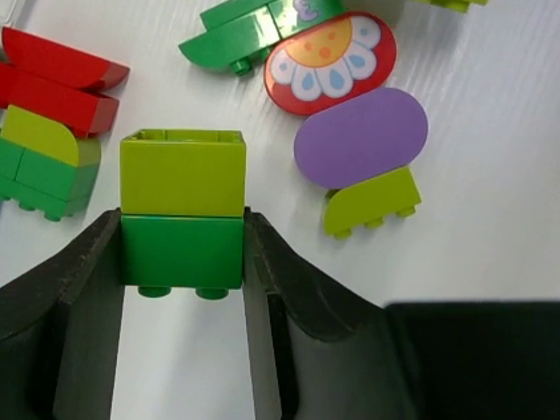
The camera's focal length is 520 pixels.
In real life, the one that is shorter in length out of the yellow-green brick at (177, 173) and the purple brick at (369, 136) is the yellow-green brick.
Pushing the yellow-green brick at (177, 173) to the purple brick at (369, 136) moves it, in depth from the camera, farther
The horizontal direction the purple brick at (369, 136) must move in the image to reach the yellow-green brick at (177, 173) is left.
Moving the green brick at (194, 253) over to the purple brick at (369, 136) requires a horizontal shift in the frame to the right.
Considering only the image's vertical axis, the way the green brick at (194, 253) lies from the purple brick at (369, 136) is down.
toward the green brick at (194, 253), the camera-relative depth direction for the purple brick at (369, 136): closer
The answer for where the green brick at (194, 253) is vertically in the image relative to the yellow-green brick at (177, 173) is down.
